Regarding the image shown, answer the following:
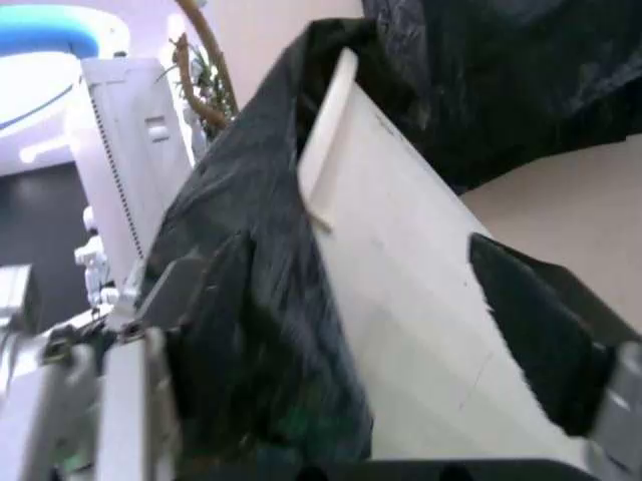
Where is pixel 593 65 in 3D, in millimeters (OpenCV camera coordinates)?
(266, -127, 312)

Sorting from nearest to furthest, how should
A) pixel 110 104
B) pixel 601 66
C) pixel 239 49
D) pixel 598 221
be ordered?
pixel 601 66, pixel 598 221, pixel 239 49, pixel 110 104

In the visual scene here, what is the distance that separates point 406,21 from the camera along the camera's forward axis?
0.432 metres

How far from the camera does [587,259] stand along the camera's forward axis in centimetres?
40.7

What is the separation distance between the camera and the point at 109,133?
116.8cm

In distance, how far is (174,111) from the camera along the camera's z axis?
1.339m

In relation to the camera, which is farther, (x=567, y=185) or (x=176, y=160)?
(x=176, y=160)

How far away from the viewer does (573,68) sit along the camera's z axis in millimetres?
323

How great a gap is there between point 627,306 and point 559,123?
0.199 metres

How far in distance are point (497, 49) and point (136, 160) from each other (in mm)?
1229

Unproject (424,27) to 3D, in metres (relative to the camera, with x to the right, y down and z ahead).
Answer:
(0.137, -0.205, 0.414)

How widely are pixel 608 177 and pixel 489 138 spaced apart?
0.138 meters

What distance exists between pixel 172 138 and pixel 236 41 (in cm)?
68.6

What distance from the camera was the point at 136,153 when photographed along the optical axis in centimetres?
122.3

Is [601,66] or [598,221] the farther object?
[598,221]

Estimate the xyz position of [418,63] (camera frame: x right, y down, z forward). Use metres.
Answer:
(0.135, -0.178, 0.433)

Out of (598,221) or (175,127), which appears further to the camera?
(175,127)

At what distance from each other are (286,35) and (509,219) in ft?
1.580

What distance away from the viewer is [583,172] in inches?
15.37

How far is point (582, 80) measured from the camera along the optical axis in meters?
0.320

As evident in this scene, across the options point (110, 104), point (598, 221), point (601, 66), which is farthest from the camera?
point (110, 104)

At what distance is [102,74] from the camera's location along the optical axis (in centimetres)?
116.8

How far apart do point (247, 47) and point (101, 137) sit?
731mm
